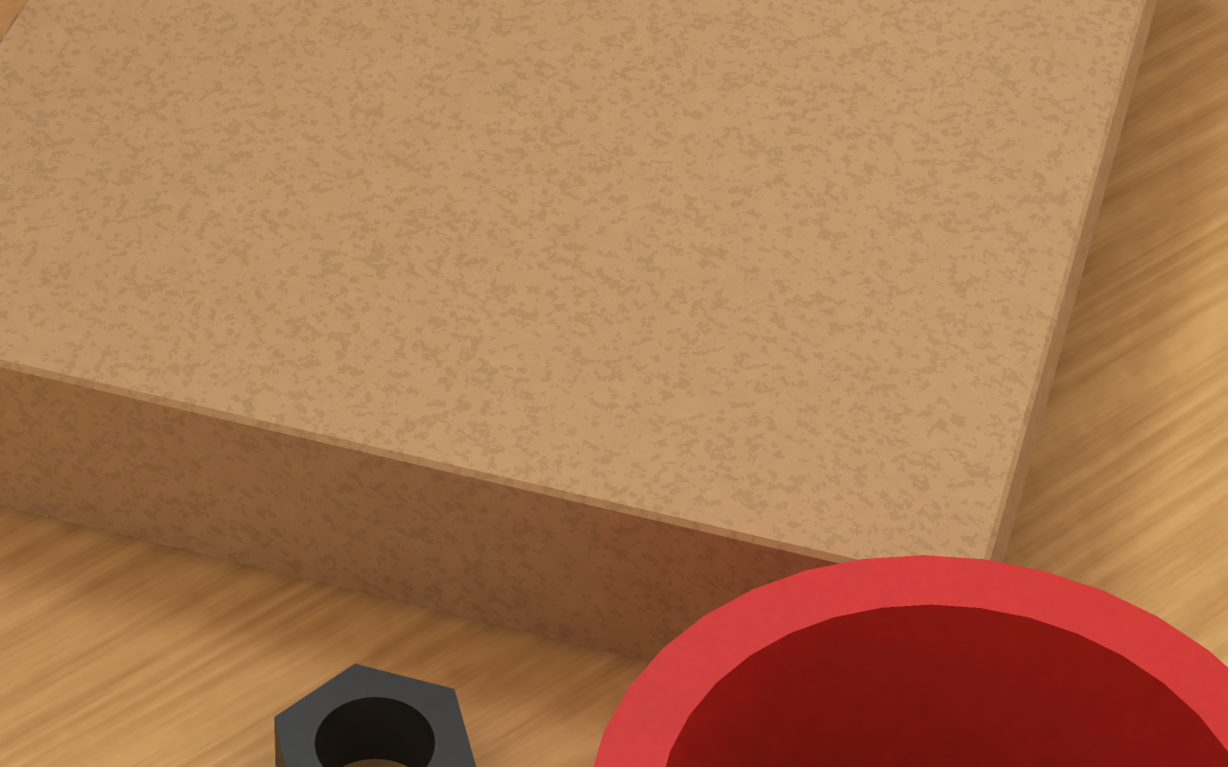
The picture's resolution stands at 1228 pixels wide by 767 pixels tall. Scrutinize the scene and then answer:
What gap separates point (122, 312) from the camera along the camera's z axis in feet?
1.75

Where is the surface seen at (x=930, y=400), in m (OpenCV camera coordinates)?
(0.046, 0.002, 0.529)

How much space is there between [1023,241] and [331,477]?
0.374 ft

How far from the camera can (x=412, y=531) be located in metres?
0.53

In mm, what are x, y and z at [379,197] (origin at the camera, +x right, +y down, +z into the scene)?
(-36, -28, 555)

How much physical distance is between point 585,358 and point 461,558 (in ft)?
0.11

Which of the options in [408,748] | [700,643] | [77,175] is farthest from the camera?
[77,175]

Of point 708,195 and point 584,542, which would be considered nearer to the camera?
point 584,542

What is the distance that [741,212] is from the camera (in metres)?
0.56

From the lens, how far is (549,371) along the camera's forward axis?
529mm

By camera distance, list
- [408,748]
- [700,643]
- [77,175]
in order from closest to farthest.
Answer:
[700,643] → [408,748] → [77,175]

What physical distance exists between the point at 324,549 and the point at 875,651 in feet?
0.31

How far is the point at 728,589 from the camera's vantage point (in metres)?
0.52

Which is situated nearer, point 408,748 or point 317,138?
point 408,748

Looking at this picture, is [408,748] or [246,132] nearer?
[408,748]

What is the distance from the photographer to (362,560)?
533 mm

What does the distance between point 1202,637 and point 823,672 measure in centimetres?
8.3

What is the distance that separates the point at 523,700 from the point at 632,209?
0.08 meters

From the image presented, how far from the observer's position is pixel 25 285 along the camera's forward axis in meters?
0.54

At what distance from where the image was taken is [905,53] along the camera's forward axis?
586 mm

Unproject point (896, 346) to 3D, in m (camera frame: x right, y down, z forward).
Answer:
(0.042, -0.005, 0.537)

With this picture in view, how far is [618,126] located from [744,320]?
0.156 ft

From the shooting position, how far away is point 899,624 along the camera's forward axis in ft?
1.57
